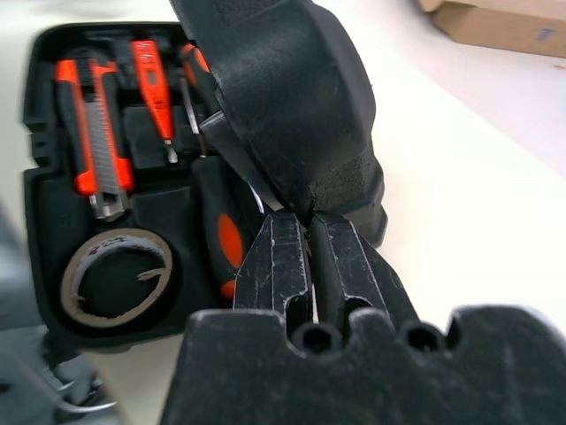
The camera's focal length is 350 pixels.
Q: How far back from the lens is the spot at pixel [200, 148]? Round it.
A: 20 cm.
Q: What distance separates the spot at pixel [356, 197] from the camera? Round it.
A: 12 cm.
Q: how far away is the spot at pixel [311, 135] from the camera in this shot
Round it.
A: 9 cm.
